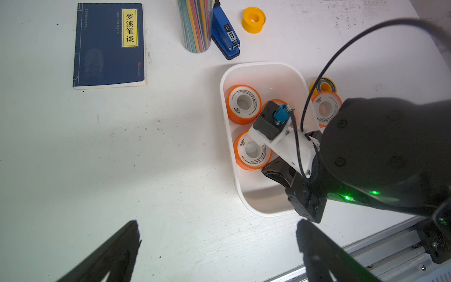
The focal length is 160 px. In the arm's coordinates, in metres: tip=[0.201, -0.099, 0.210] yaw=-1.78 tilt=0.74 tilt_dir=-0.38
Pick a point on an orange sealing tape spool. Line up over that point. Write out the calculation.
Orange sealing tape spool: pixel (243, 102)
Where the gripper would land: (206, 198)
Error right in the image ≈ 0.069 m
Error up in the image ≈ 0.174 m
Image right, in the arm's axes = (cos(yaw), sin(yaw)) = (cos(-1.78), sin(-1.78)) = (-0.208, -0.978)
Image up, in the arm's axes = (-sin(yaw), cos(yaw)) = (0.978, -0.208)
Move = error right * image right + error up * image up = 0.069 * (-0.208, -0.978) + 0.174 * (0.978, -0.208) = (0.156, -0.104) m
Target = tip + move = (0.201, -0.099) + (0.156, -0.104) = (0.357, -0.203) m
Distance to move = sqrt(0.156^2 + (-0.104)^2) = 0.187 m
Lined up before moving (within 0.02 m)? 0.187 >= 0.02, so no
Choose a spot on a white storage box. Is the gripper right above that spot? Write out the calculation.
White storage box: pixel (277, 81)
Where the gripper would land: (206, 198)
Error right in the image ≈ 0.145 m
Error up in the image ≈ 0.221 m
Image right, in the arm's axes = (cos(yaw), sin(yaw)) = (cos(-1.78), sin(-1.78)) = (-0.208, -0.978)
Image up, in the arm's axes = (-sin(yaw), cos(yaw)) = (0.978, -0.208)
Move = error right * image right + error up * image up = 0.145 * (-0.208, -0.978) + 0.221 * (0.978, -0.208) = (0.186, -0.188) m
Target = tip + move = (0.201, -0.099) + (0.186, -0.188) = (0.387, -0.287) m
Distance to move = sqrt(0.186^2 + (-0.188)^2) = 0.264 m
Lined up (within 0.02 m)? 0.264 >= 0.02, so no
